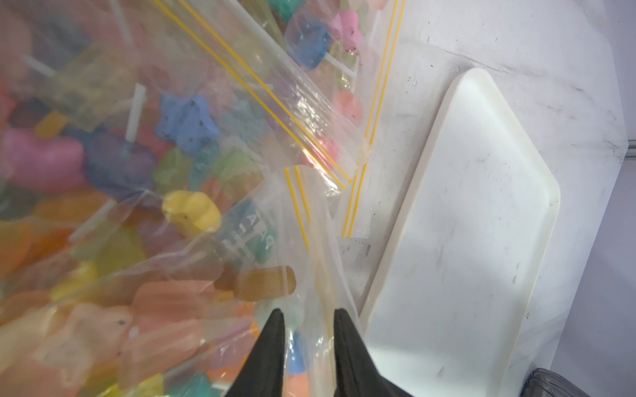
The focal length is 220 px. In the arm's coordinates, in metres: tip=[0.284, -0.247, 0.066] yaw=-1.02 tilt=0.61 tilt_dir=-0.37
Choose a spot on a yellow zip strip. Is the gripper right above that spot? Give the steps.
Yellow zip strip: at (246, 65)
Where the gripper would land: (279, 279)
Offset right in the image ≈ -0.019 m
Offset up in the image ≈ 0.102 m
Image right, in the arm's axes = (cos(yaw), sin(yaw)) = (cos(-1.02), sin(-1.02)) = (0.523, -0.852)
Image up, in the arm's axes = (-sin(yaw), cos(yaw)) = (0.852, 0.523)
Move = offset right × image right + offset up × image up = -0.019 × (0.523, -0.852) + 0.102 × (0.852, 0.523) = (0.077, 0.070) m
New position = tip + move = (0.284, -0.247) + (0.077, 0.070) = (0.361, -0.177) m
Distance to move = √(0.077² + 0.070²) = 0.104 m
Lined up (within 0.02 m)? 0.104 ≥ 0.02, so no
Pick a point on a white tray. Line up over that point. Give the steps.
White tray: at (449, 298)
Where the gripper would land: (279, 279)
Offset right in the image ≈ 0.174 m
Offset up in the image ≈ -0.059 m
Image right, in the arm's axes = (cos(yaw), sin(yaw)) = (cos(-1.02), sin(-1.02)) = (0.523, -0.852)
Image up, in the arm's axes = (-sin(yaw), cos(yaw)) = (0.852, 0.523)
Move = offset right × image right + offset up × image up = 0.174 × (0.523, -0.852) + (-0.059) × (0.852, 0.523) = (0.041, -0.179) m
New position = tip + move = (0.284, -0.247) + (0.041, -0.179) = (0.325, -0.426) m
Distance to move = √(0.041² + (-0.179)²) = 0.184 m
Lined up to begin with (within 0.02 m)? 0.184 ≥ 0.02, so no
